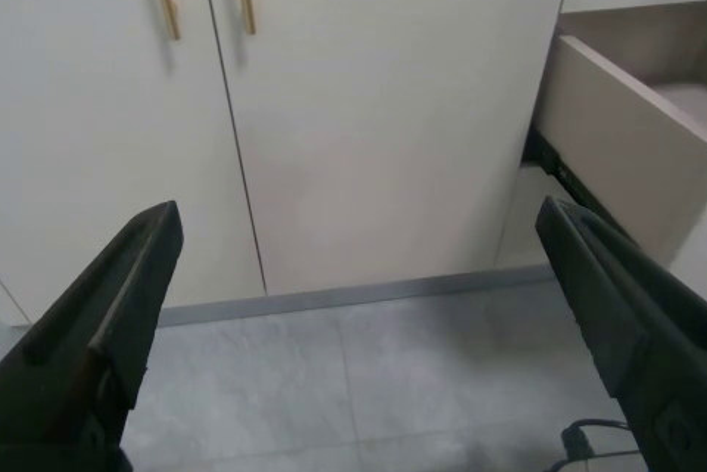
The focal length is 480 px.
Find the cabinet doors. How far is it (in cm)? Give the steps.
Position in the image: (345, 129)
Endpoints: (236, 130), (525, 130)
Size in pixels = 525 − 236 = 289 px
Actual size ≈ 40.4 cm
Distance = focal length × actual size ÷ size in pixels = 480 × 40.4 ÷ 289 = 67.1 cm
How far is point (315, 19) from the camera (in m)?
0.54
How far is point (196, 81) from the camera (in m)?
0.57
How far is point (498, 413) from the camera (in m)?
0.82
